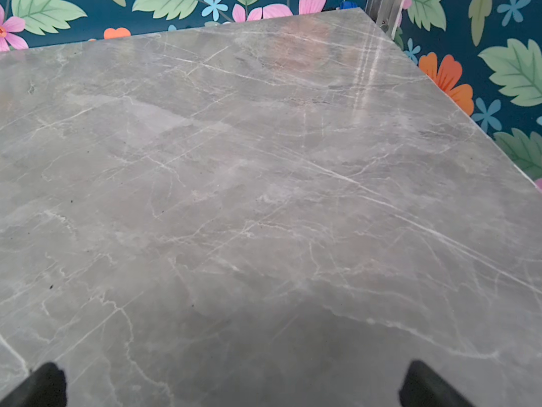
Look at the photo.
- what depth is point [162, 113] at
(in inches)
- About 11.2 inches
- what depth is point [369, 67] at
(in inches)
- About 13.5 inches
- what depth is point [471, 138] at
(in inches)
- About 11.1 inches
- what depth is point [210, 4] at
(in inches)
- About 15.8 inches
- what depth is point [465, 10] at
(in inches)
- About 14.4 inches
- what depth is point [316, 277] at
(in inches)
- About 8.0 inches
